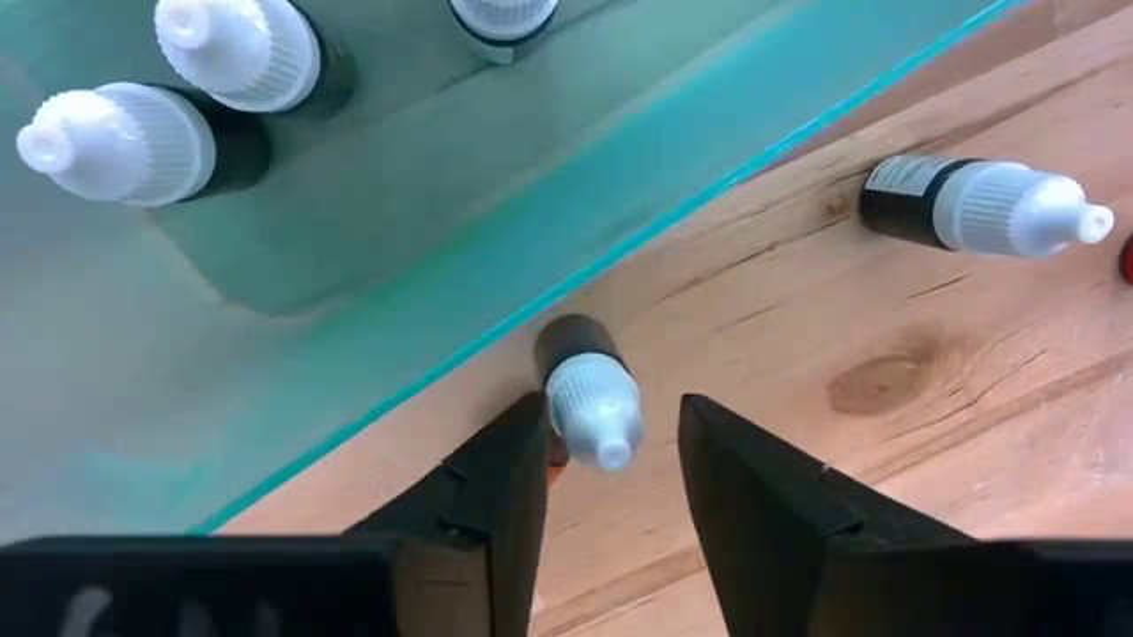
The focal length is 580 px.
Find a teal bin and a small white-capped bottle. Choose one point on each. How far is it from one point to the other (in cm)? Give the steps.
Teal bin: pixel (225, 324), depth ~ 12.5 cm
Small white-capped bottle: pixel (981, 206), depth ~ 10.2 cm
Gap across the image ~ 15.1 cm
Depth gap = 12.5 - 10.2 = 2.3 cm
Straight-line distance = sqrt(gap across the image**2 + depth gap**2) = sqrt(15.1**2 + 2.3**2) = 15.3 cm
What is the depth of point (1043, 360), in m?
0.156
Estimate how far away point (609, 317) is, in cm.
13.6
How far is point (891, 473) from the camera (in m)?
0.161
